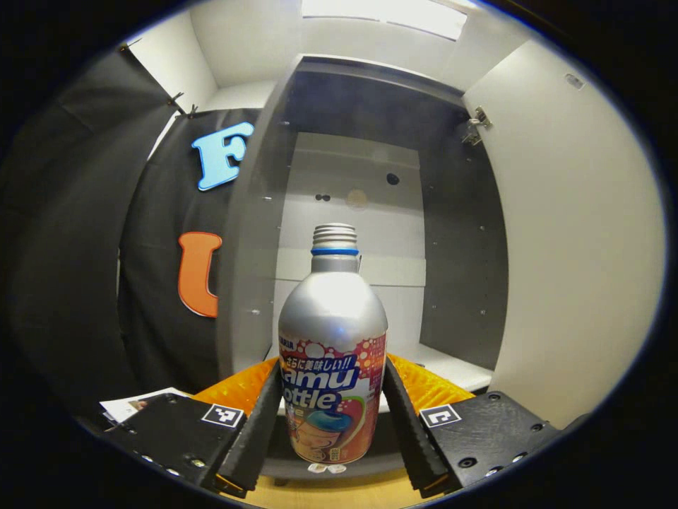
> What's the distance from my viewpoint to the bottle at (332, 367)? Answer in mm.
94 mm
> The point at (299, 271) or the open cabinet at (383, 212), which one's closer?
the point at (299, 271)
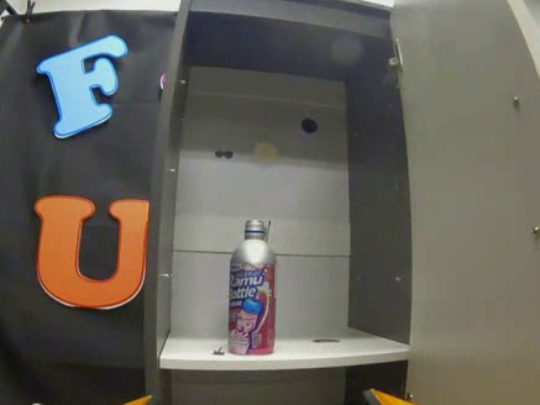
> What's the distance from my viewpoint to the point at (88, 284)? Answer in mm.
836 mm
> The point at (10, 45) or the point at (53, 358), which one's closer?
the point at (53, 358)
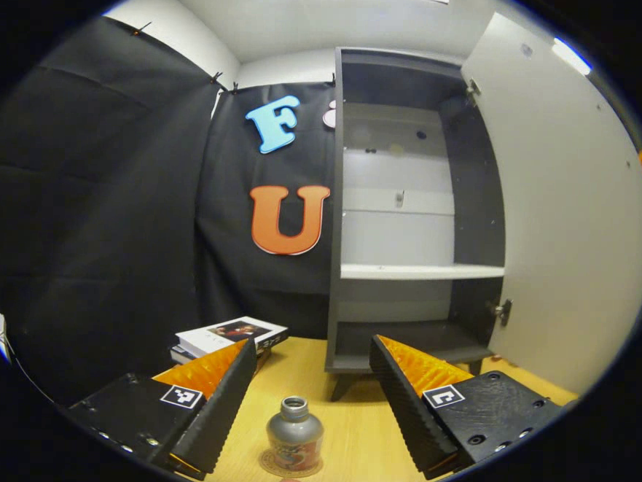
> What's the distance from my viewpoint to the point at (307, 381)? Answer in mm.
499 mm
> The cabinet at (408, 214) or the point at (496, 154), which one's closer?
the point at (496, 154)
